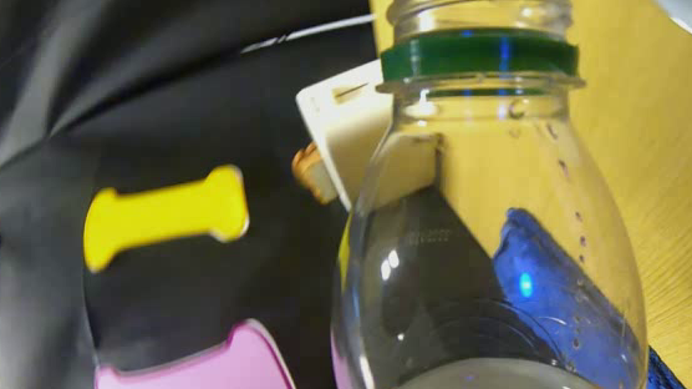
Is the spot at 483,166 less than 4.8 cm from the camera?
no
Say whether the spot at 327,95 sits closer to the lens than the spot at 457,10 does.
no
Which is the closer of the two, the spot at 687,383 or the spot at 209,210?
The spot at 687,383.
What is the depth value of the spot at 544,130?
It's 7 cm away.
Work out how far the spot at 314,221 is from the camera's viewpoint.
60 cm or so.
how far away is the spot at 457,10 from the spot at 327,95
Just about 40 cm.
